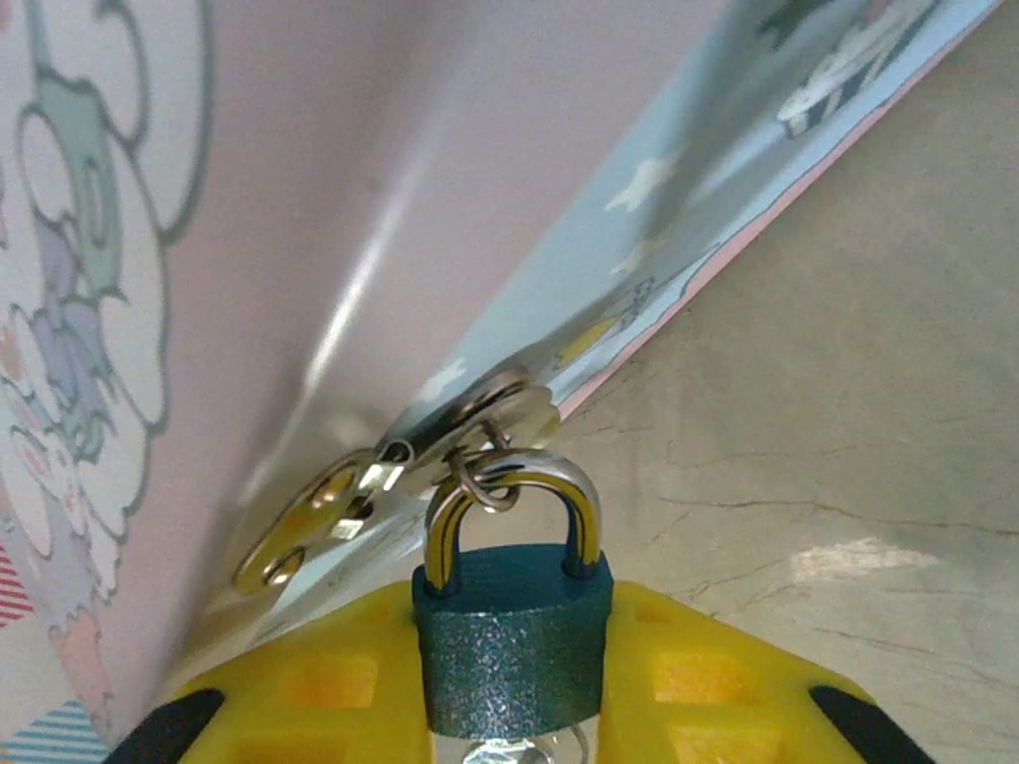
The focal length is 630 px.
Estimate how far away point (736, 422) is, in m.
0.11
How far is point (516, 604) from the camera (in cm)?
7.3
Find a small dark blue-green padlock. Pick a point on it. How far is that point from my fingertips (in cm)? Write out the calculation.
Where the fingertips would meet: pixel (512, 620), depth ≈ 9.3 cm
Small dark blue-green padlock: pixel (511, 616), depth ≈ 7.1 cm
Ahead = object depth - fingertip depth = 7.1 - 9.3 = -2.2 cm
Right of the fingertips ≈ 0.0 cm
Down from the fingertips ≈ -0.9 cm
Total distance = √(ahead² + right² + down²) = √((-2.2)² + 0.0² + (-0.9)²) = 2.4 cm
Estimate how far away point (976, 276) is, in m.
0.08
